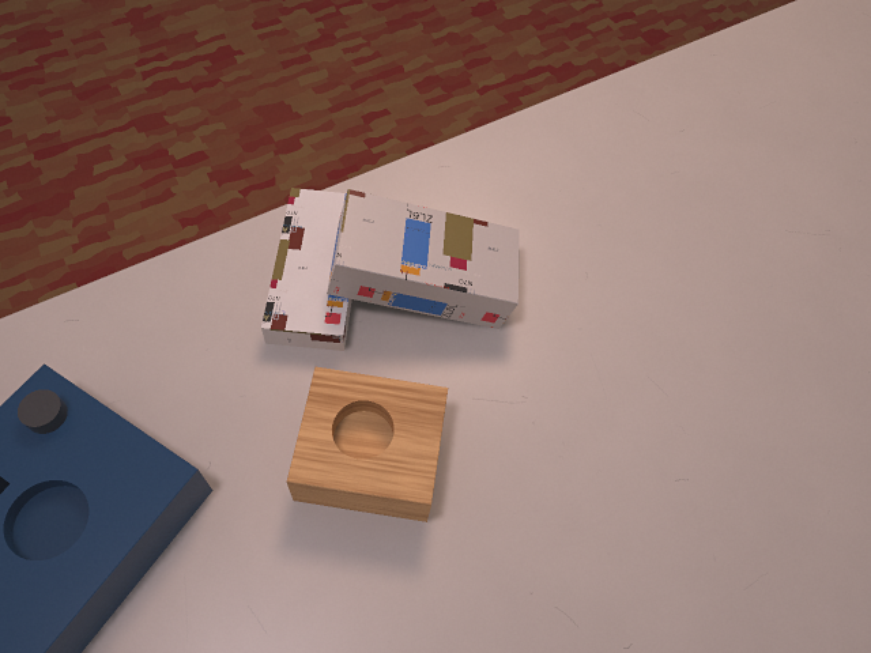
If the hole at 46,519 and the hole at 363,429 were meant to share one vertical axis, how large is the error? 7.1 inches
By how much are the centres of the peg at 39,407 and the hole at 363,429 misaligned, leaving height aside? 7.3 inches
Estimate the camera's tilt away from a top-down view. 29°
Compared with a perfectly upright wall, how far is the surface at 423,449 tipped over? 90°
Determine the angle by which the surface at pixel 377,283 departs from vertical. 0°
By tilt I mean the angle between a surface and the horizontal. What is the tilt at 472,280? 12°
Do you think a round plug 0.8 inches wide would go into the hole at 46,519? Yes
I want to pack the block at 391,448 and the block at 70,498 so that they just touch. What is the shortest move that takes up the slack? 2.0 inches
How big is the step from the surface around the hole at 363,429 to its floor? 0.7 inches
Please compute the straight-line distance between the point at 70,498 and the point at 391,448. 7.3 inches
